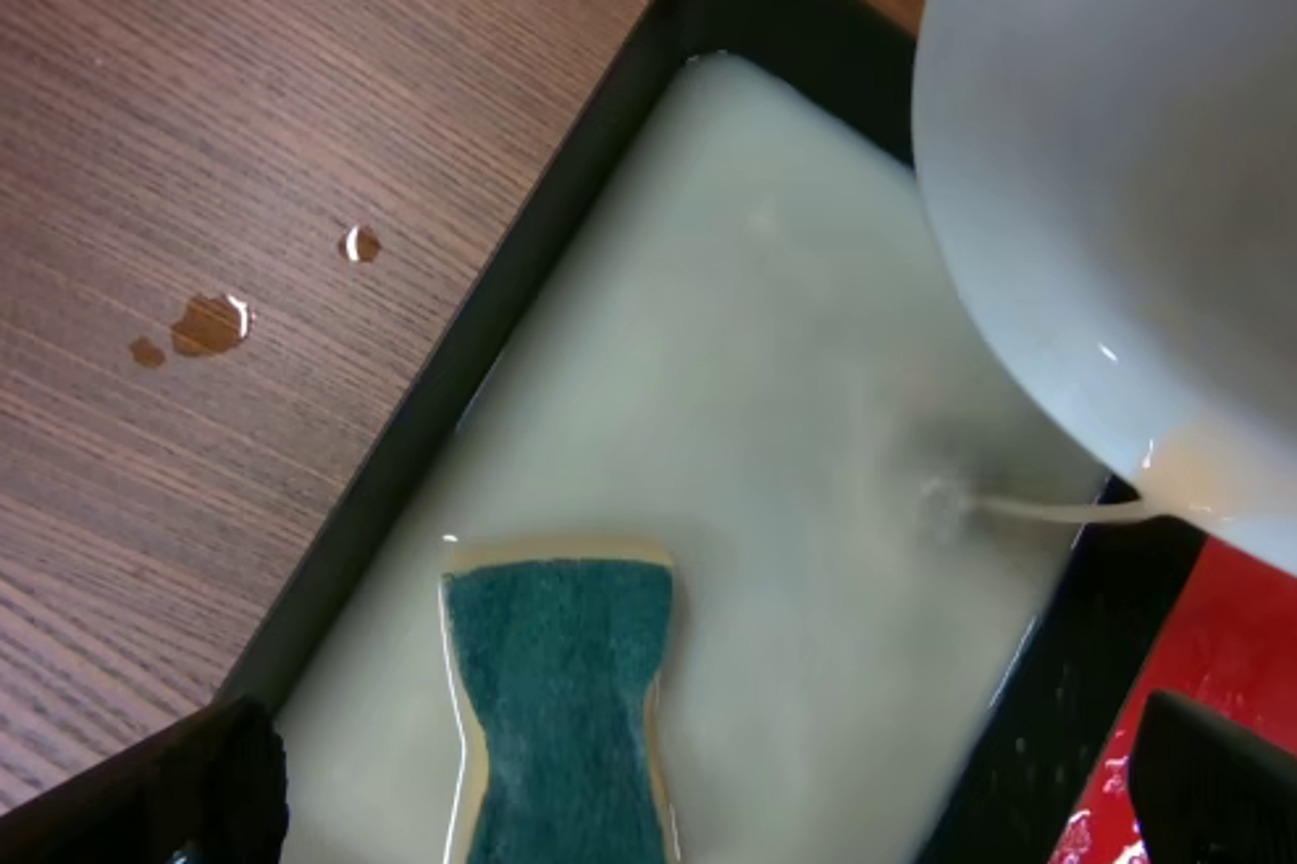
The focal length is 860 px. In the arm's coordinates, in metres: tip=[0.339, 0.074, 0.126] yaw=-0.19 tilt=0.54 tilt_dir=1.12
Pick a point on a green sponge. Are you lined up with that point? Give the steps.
Green sponge: pixel (557, 607)
Going straight down, the gripper lands at: (630, 611)
Error right in the picture ≈ -0.017 m
Error up in the picture ≈ 0.002 m
Picture right, in the arm's axes = (cos(yaw), sin(yaw)) = (cos(-0.19), sin(-0.19)) = (0.982, -0.189)
Picture up, in the arm's axes = (-sin(yaw), cos(yaw)) = (0.189, 0.982)
Move = error right · picture right + error up · picture up = -0.017 · (0.982, -0.189) + 0.002 · (0.189, 0.982) = (-0.016, 0.005) m
New position = tip + move = (0.339, 0.074) + (-0.016, 0.005) = (0.323, 0.079) m
Distance to move = √((-0.016)² + 0.005²) = 0.017 m
Lined up (within 0.02 m)? 0.017 < 0.02, so yes
